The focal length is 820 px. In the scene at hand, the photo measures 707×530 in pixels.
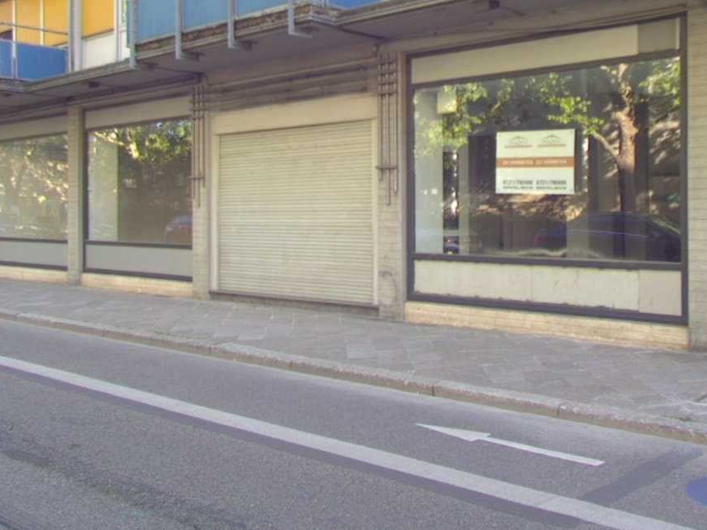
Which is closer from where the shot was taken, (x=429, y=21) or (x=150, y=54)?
(x=429, y=21)

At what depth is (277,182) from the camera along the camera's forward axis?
1209 centimetres

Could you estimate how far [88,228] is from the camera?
1594 centimetres

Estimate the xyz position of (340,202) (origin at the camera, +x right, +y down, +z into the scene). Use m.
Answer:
(-0.17, -0.84, 11.23)

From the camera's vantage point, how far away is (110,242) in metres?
16.3

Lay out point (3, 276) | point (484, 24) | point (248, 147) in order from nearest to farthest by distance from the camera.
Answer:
point (484, 24) < point (248, 147) < point (3, 276)

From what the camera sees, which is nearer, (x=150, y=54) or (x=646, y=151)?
(x=150, y=54)

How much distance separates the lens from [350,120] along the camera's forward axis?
11010 millimetres

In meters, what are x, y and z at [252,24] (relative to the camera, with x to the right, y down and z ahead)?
(-1.26, -2.93, 10.09)

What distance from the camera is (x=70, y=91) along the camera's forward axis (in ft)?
47.9

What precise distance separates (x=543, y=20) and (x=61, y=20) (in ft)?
35.9

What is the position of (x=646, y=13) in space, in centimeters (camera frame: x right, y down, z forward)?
(301, -250, 818)

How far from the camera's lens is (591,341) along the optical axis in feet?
28.7

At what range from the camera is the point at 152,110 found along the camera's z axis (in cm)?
1416

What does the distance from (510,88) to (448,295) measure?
8.87 feet

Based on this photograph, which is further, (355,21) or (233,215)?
(233,215)

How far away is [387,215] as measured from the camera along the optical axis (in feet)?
34.5

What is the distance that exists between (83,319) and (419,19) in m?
6.37

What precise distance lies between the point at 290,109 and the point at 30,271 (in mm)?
8311

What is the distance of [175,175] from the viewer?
22.1 m

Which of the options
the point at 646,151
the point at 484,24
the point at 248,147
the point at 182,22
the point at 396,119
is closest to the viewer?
the point at 484,24

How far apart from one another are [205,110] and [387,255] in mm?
4305

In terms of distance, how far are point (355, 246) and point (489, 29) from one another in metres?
3.33
